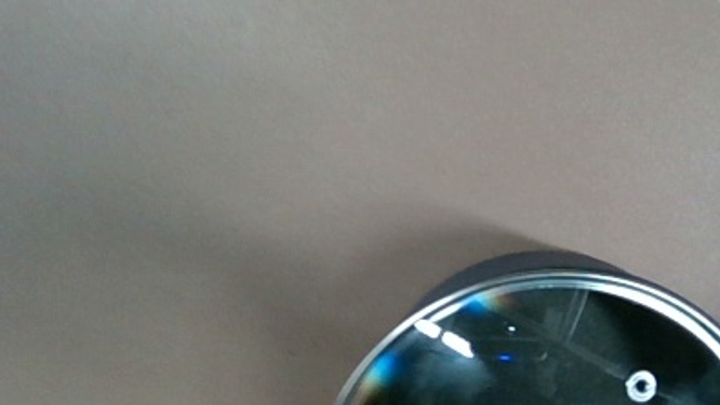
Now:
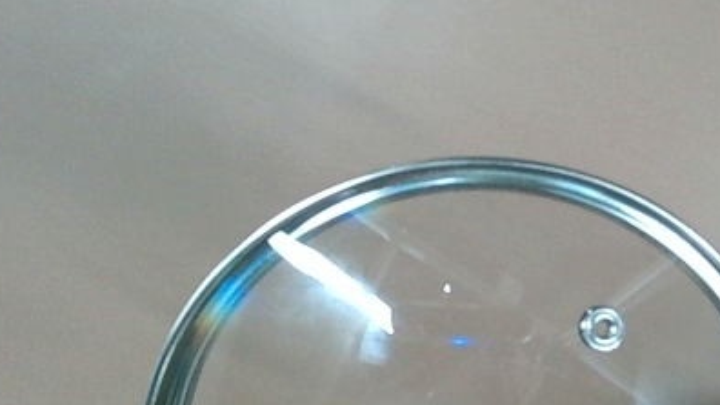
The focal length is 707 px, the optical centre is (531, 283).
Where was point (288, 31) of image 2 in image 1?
out of view
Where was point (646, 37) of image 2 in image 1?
out of view
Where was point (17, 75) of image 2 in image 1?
out of view
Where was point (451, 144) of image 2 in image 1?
out of view
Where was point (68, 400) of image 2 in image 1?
out of view
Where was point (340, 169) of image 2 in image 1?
out of view
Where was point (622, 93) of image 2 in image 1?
out of view
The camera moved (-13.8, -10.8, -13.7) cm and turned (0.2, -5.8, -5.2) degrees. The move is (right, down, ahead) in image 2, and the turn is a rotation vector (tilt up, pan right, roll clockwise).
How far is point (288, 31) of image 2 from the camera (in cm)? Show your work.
Same point in image 1: out of view, so can't triangulate
Depth by eye ≈ 43.1 cm
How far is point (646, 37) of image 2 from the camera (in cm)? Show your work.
Same point in image 1: out of view, so can't triangulate
Depth by eye ≈ 42.1 cm
